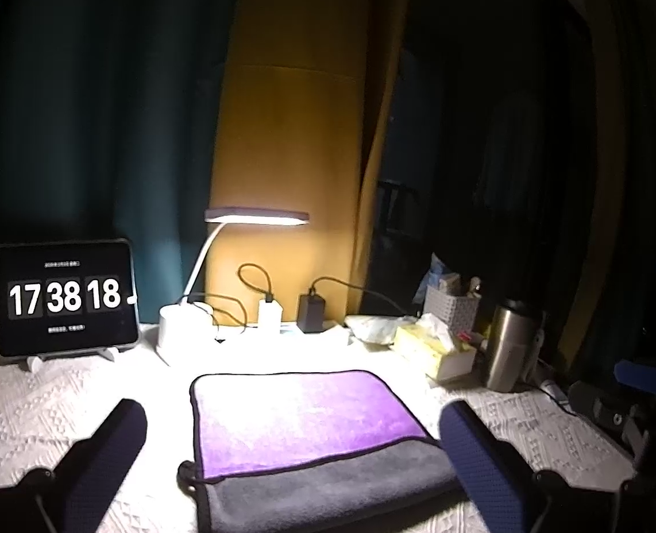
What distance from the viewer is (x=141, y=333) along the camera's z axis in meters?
0.57

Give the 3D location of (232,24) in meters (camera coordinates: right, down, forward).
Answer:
(-0.151, -0.432, 0.499)

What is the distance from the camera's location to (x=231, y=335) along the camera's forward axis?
638 mm

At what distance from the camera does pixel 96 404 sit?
1.176 feet

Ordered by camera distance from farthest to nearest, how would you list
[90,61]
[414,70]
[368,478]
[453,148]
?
1. [453,148]
2. [414,70]
3. [90,61]
4. [368,478]

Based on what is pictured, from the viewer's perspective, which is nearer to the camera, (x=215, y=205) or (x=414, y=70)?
(x=215, y=205)

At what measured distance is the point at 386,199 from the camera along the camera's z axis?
0.77 meters

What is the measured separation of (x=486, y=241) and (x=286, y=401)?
0.80 metres

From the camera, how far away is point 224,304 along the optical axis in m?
0.65

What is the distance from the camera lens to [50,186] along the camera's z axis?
453 mm

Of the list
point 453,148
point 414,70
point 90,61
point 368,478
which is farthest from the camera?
point 453,148

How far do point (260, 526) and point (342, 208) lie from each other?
52.5 centimetres

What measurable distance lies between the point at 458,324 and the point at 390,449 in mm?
420

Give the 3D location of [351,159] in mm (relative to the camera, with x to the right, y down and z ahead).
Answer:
(45, -190, 609)

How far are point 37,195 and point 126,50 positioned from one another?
0.29 m

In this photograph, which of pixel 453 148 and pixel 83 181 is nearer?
pixel 83 181

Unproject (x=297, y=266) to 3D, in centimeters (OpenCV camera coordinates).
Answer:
(-5.6, 0.0, 66.2)

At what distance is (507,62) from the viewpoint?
940 mm

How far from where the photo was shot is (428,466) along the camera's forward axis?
1.152 ft

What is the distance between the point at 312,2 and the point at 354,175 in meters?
0.34

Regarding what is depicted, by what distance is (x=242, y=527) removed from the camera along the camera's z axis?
0.753 ft

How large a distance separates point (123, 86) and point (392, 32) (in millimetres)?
477

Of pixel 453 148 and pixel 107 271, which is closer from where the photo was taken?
pixel 107 271
